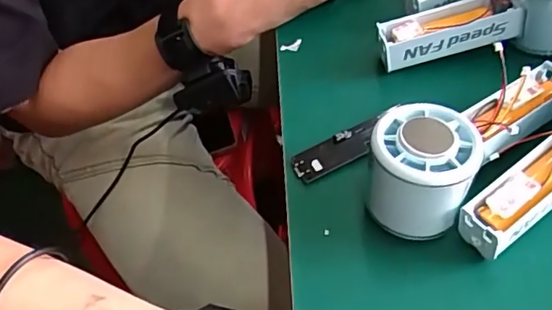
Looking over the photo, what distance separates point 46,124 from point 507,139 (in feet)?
1.37

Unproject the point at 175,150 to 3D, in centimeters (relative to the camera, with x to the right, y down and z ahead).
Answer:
(-11.3, -0.5, 60.8)

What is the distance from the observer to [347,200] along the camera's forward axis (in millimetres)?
343

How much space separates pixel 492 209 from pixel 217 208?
0.35 metres

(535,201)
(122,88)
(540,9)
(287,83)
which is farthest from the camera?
(122,88)

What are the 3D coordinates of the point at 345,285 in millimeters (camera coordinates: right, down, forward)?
(39, 73, 306)

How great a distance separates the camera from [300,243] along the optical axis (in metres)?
0.33

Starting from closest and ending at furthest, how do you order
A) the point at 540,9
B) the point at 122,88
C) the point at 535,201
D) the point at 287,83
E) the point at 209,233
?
1. the point at 535,201
2. the point at 540,9
3. the point at 287,83
4. the point at 122,88
5. the point at 209,233

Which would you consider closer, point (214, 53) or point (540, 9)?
point (540, 9)

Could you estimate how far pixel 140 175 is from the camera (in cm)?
57.6

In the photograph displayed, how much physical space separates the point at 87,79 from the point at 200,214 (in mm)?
190

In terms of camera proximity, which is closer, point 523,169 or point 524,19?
point 523,169

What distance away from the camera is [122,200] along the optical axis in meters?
0.57

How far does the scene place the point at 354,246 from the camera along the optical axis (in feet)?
1.07

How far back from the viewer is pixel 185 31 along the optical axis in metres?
0.44

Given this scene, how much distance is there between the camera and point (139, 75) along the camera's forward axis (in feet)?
1.54

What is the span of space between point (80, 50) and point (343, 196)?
0.29 metres

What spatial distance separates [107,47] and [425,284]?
34.3 cm

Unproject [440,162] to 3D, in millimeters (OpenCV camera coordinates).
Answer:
(85, 4, 279)

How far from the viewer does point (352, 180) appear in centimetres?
35.2

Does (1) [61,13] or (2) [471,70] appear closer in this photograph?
(2) [471,70]

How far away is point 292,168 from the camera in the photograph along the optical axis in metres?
0.36

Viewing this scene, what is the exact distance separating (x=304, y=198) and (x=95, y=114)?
0.822 ft
